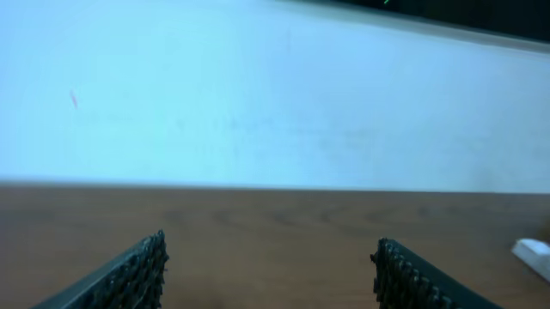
What's the z-distance of the spot at (508, 263) from the camera? Report lengths in inches. No need to be exact. Return JSON.

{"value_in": 20}

How far from the camera would you say the spot at (175, 229) is? Report lengths in inches. No need to be exact. Return JSON.

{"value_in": 18}

Say the depth of the spot at (460, 205). Report lengths in inches. No need to be exact. Return JSON.

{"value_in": 28}

Who's closer to the camera, the spot at (253, 280) or the spot at (263, 15)? Return JSON.

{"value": "spot at (253, 280)"}

Need depth of the spot at (202, 20) from the camera. Report lengths in inches. No need to be exact. Return JSON.

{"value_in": 18}

How far away from the viewer does the spot at (89, 39) sit? Report lengths in inches. No need to be exact. Return JSON.

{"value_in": 17}

